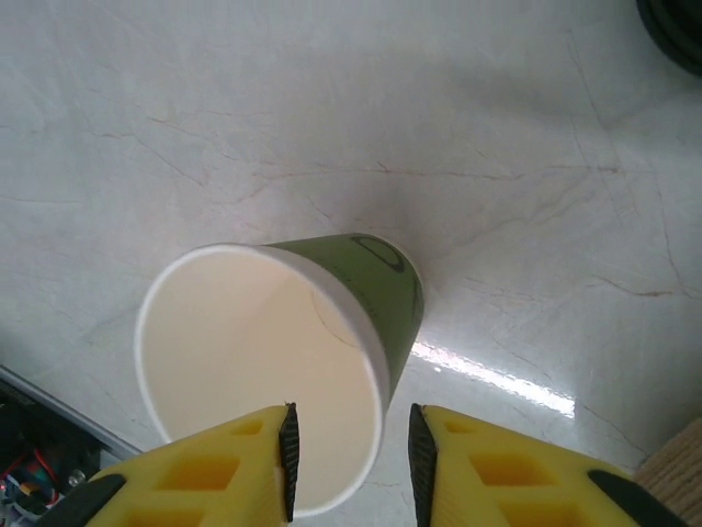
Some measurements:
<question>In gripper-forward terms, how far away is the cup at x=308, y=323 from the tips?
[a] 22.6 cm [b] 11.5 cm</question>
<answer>[b]</answer>
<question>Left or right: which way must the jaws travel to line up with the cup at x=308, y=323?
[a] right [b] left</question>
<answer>[b]</answer>
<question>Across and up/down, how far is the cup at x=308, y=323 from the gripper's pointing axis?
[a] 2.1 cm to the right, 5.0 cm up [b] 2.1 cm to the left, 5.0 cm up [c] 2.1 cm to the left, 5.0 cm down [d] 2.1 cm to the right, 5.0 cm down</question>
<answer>[c]</answer>
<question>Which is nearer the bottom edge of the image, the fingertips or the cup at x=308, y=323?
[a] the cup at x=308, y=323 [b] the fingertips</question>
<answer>[b]</answer>
